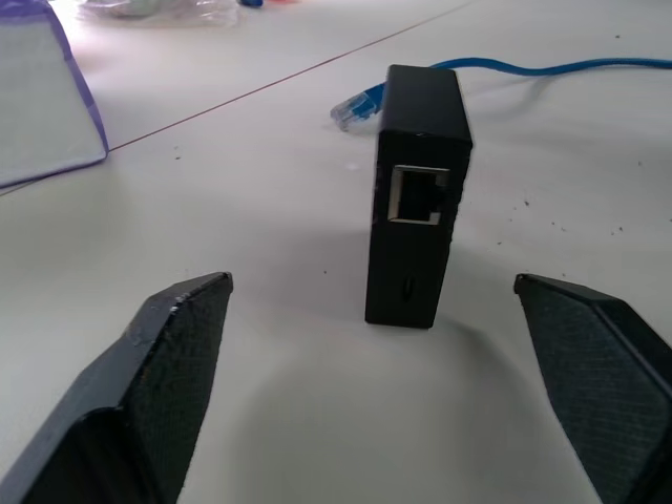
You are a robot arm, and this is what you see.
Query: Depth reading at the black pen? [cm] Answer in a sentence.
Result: The camera can't see the black pen from here.
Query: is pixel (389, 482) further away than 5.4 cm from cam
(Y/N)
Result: Y
